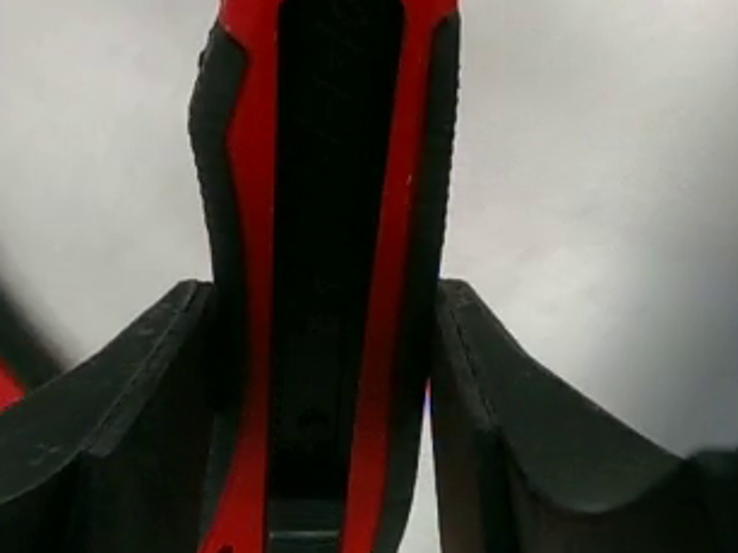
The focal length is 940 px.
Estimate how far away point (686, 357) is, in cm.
24.6
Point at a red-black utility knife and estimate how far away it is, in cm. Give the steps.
Position in the image: (320, 212)
Opposite edges: (199, 184), (446, 208)
Apparent span = √((446 − 199)² + (208 − 184)²) = 248 px
Physical span ≈ 3.2 cm
Distance = focal length × physical span ÷ apparent span = 940 × 3.2 ÷ 248 = 12.1 cm
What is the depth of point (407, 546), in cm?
27.1
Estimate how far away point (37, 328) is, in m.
0.257
